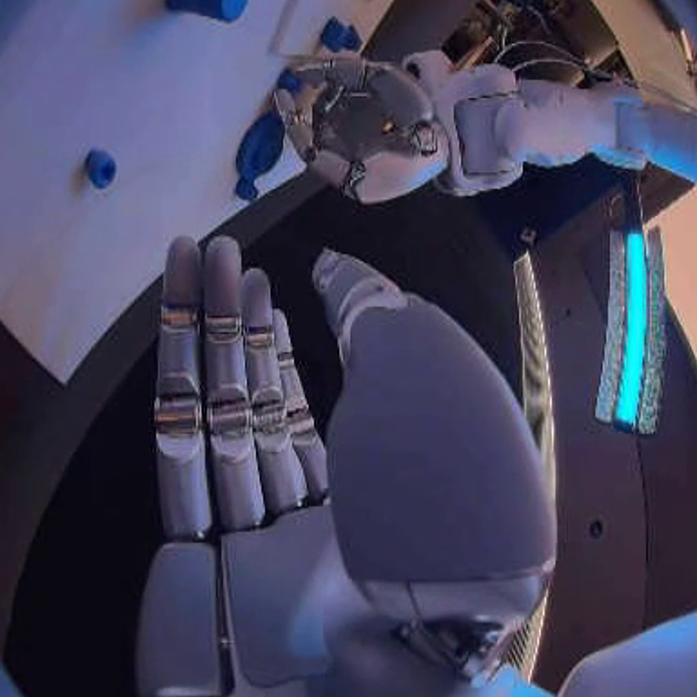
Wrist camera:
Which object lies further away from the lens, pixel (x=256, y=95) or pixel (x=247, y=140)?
pixel (x=247, y=140)
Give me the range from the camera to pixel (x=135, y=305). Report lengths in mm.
around 190 millimetres
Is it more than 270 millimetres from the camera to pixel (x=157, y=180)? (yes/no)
no
